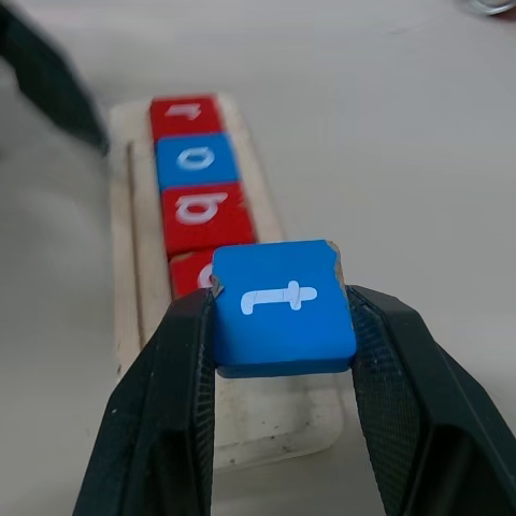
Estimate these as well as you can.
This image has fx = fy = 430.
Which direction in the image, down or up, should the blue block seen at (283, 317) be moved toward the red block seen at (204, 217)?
Up
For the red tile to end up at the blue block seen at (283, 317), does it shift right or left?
Right
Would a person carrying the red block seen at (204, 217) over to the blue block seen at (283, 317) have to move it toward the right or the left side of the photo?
Right
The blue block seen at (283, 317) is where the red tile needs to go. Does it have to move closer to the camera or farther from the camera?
Closer
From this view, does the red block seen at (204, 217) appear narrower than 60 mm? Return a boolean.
True
